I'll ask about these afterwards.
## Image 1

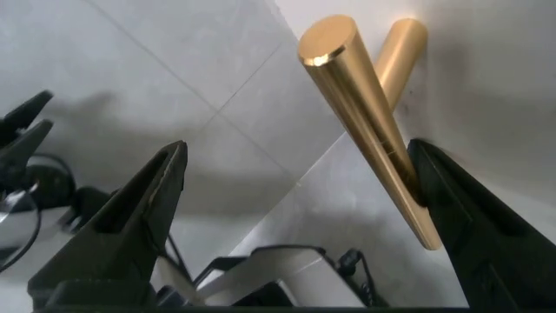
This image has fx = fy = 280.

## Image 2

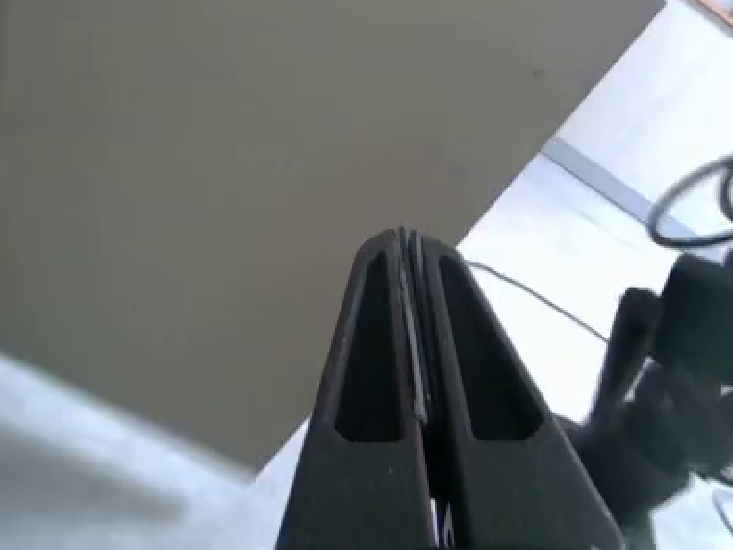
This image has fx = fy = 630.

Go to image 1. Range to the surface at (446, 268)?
Around 61.2 cm
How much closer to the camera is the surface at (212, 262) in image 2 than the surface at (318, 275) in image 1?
20.4 cm
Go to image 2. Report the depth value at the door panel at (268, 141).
Around 46.5 cm
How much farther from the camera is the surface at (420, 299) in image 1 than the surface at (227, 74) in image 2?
18.7 cm
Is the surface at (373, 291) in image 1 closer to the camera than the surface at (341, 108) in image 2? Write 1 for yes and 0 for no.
0
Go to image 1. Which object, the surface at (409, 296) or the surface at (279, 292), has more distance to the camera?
The surface at (279, 292)
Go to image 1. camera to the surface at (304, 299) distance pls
Around 72.6 cm
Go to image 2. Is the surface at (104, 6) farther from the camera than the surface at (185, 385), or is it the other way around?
The surface at (185, 385)
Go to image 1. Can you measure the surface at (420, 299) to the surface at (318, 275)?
Around 24.0 cm
